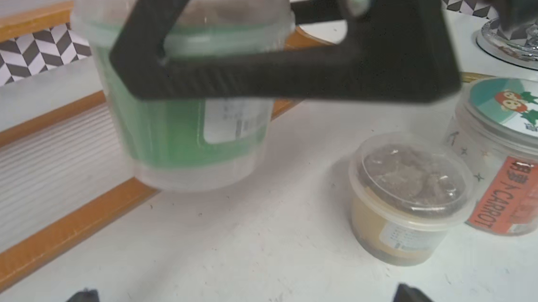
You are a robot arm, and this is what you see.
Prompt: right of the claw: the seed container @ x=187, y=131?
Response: No

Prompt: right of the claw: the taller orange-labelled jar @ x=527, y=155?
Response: Yes

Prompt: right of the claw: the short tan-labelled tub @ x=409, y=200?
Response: Yes

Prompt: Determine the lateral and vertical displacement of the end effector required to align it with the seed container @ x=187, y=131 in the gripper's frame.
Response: 1.4 cm left, 3.0 cm up

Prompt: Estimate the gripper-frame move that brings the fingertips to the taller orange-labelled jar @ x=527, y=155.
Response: 19.6 cm right, 2.9 cm down, 11.0 cm forward

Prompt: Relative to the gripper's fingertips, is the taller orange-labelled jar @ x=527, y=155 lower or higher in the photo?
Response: Higher

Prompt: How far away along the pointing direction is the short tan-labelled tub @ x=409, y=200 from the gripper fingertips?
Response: 9.5 cm

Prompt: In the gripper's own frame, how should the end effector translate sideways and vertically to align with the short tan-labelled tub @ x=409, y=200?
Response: 11.7 cm right, 5.1 cm down

